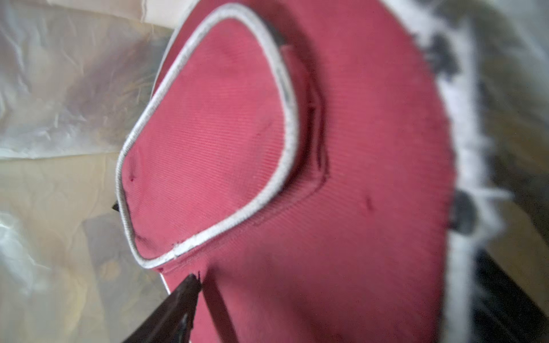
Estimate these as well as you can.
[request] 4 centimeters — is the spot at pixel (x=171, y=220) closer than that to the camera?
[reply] nope
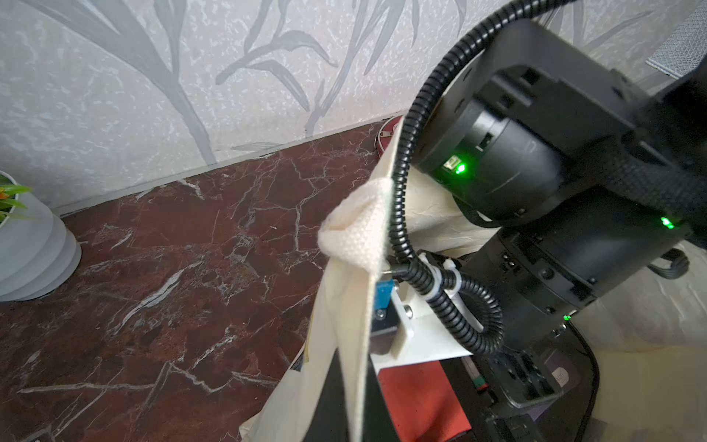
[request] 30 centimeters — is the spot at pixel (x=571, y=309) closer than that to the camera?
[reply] yep
